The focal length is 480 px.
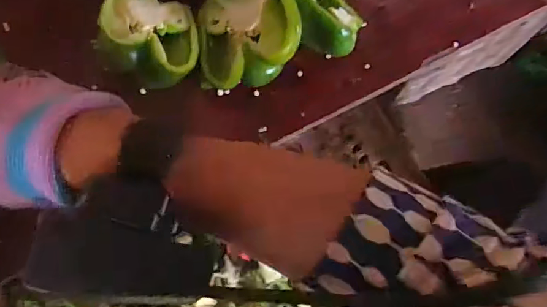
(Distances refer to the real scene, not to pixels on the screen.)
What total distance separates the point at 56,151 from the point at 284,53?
0.679ft

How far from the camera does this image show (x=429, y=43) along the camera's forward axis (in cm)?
44.8

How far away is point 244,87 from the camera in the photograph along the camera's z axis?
1.292 ft

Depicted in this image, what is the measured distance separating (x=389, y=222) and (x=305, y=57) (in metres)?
0.232

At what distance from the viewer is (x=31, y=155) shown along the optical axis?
19.6 cm

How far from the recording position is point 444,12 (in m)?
0.466

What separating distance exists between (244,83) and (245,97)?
0.012m

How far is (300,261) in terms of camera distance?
0.208m

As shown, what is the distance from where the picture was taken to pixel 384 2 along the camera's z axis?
1.520ft

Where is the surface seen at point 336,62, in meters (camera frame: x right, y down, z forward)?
(0.050, -0.079, 0.417)

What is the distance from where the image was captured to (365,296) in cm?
20.6

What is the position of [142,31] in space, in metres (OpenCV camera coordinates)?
(-0.101, -0.093, 0.348)

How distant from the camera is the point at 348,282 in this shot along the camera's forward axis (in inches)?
8.12

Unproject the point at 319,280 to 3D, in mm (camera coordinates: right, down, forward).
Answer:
(16, 51, 209)

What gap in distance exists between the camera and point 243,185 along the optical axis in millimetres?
216

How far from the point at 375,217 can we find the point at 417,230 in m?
0.017
